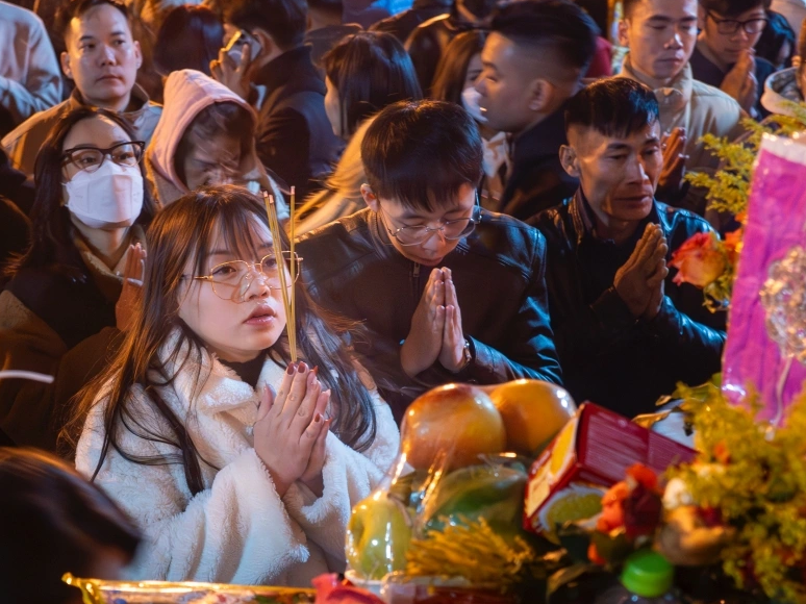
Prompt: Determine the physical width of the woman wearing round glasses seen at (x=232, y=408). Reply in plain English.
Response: Maybe 1.3 feet.

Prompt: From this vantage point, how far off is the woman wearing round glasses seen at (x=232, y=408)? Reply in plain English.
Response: About 6.3 feet.

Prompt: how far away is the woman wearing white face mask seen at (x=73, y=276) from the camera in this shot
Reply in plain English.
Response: Roughly 8.5 feet from the viewpoint.

